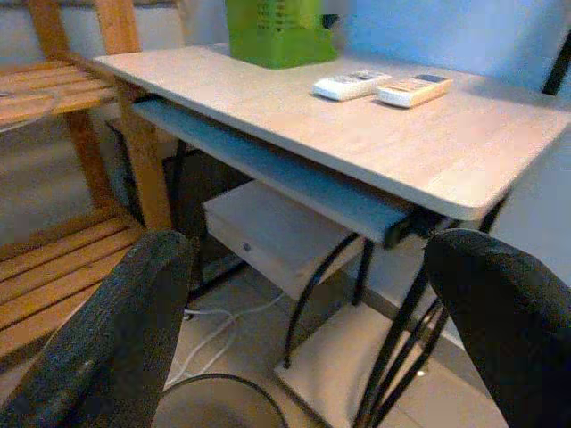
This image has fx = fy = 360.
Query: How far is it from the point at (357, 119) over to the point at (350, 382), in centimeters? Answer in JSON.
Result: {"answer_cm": 64.1}
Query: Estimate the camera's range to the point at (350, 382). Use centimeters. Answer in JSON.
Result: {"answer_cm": 82.2}
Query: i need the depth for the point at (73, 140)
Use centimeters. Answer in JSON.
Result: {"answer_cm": 102.7}
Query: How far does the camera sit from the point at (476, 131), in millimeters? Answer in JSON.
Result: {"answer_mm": 424}
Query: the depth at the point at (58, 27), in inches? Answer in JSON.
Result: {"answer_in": 35.7}
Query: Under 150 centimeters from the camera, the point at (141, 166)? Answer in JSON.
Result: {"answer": true}
